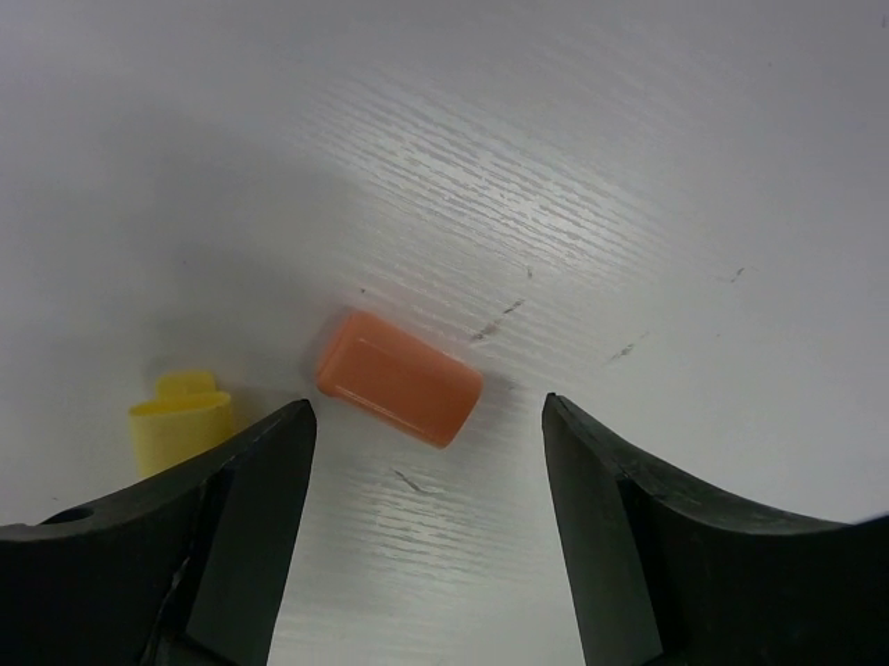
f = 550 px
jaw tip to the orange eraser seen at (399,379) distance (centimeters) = 1.3
